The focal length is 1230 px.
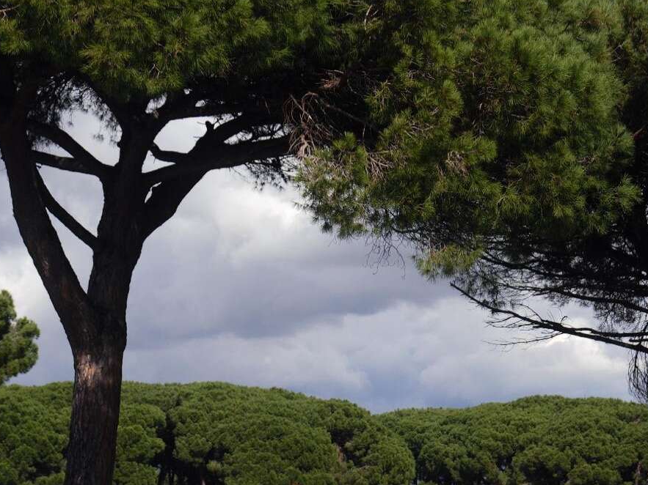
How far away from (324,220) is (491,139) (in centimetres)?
255

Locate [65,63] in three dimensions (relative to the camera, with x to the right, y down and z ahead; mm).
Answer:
(-3355, -2331, 16172)

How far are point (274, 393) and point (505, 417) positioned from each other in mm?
14611

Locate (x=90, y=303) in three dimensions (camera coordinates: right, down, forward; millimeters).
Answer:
(-3781, 996, 20097)

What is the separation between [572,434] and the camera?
6151cm

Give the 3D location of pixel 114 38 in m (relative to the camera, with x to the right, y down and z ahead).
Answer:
(-2.61, -2.55, 15.55)

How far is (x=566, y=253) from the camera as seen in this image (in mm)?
21764

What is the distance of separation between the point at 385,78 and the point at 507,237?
406 cm

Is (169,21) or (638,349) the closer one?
(169,21)

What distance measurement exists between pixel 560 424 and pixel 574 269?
42505 mm

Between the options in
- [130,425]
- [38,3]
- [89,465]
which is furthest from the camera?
[130,425]

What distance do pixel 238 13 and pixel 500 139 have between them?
414cm

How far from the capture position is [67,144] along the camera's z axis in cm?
2149

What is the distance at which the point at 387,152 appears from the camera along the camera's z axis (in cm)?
1676

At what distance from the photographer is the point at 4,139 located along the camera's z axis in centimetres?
2017

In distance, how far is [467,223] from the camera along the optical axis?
57.6ft

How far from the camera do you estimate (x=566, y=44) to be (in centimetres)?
1782

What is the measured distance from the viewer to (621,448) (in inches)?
2328

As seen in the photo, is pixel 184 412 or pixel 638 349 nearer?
pixel 638 349

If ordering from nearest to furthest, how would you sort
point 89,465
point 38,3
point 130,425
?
1. point 38,3
2. point 89,465
3. point 130,425

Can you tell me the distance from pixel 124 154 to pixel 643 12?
8.83 metres

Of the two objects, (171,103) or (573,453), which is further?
(573,453)

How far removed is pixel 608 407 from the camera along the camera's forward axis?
64466 millimetres
